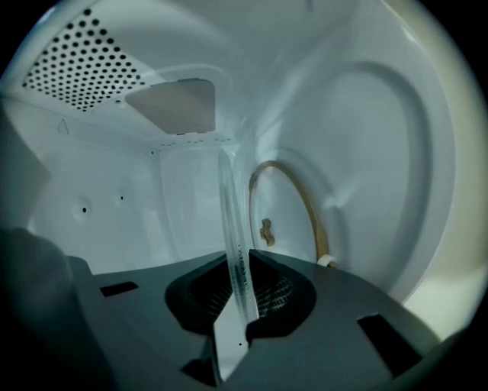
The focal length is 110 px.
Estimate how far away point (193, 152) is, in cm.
21.3
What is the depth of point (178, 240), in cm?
24.4
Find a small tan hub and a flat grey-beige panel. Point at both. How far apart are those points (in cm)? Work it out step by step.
Small tan hub: pixel (265, 228), depth ≈ 13.7 cm
Flat grey-beige panel: pixel (174, 105), depth ≈ 8.0 cm
Gap across the image ≈ 15.4 cm
Depth gap = 13.7 − 8.0 = 5.7 cm
Straight-line distance = √(gap across the image² + depth gap²) = √(15.4² + 5.7²) = 16.4 cm
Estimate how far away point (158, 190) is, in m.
0.21
